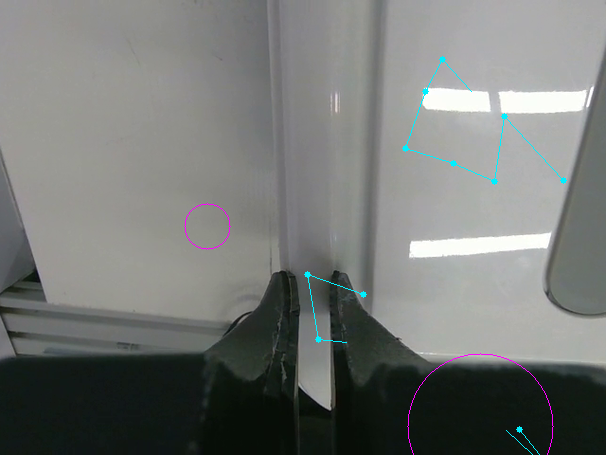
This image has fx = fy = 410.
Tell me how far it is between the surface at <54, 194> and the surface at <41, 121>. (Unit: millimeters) 57 millimeters
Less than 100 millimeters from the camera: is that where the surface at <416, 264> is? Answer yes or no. No
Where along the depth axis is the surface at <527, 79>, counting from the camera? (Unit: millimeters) 153 millimeters
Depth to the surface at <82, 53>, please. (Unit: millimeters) 280 millimeters
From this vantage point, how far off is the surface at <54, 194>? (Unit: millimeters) 330 millimeters
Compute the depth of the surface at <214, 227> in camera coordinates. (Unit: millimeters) 326 millimeters
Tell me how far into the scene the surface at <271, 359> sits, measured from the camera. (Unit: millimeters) 74 millimeters
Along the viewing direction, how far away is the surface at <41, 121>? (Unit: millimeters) 304 millimeters
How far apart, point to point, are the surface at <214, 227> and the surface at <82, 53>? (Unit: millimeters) 148 millimeters
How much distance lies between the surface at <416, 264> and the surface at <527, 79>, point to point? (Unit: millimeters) 86 millimeters
